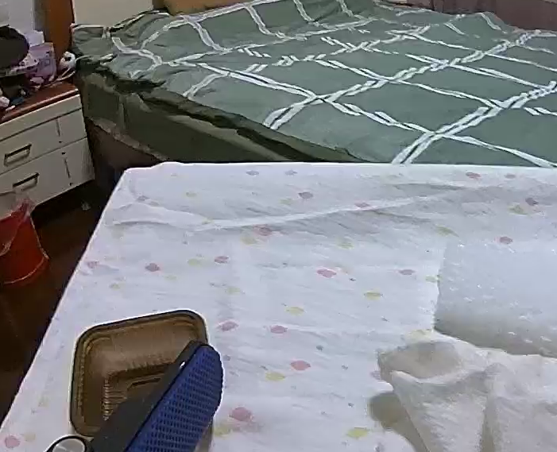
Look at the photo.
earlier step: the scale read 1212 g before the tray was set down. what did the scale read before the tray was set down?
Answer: the scale read 1212 g.
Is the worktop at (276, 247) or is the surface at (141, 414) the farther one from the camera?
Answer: The worktop at (276, 247).
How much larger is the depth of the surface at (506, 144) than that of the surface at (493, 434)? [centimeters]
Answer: 70.4 centimeters.
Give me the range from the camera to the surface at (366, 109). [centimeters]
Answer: 108.9 centimeters.
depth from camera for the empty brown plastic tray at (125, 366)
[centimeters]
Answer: 24.1 centimeters.
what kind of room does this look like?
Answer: a bedroom
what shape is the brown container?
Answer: it's roughly square with rounded corners.
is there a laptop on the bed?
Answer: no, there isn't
